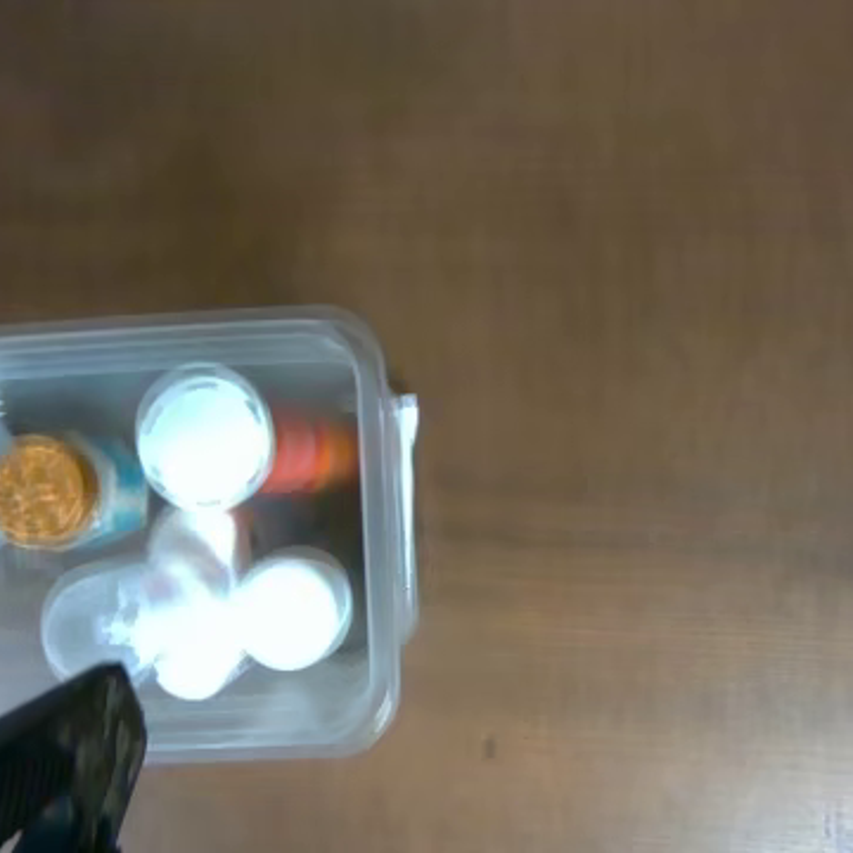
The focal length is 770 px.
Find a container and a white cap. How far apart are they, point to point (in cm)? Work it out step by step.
Container: at (58, 377), depth ≈ 34.7 cm
White cap: at (290, 603), depth ≈ 21.7 cm
Difference across the image ≈ 16.0 cm
Depth difference = 34.7 − 21.7 = 13.0 cm
Straight-line distance = √(difference across the image² + depth difference²) = √(16.0² + 13.0²) = 20.6 cm
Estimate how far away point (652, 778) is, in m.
0.318
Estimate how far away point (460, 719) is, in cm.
32.5
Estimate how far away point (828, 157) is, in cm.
33.1
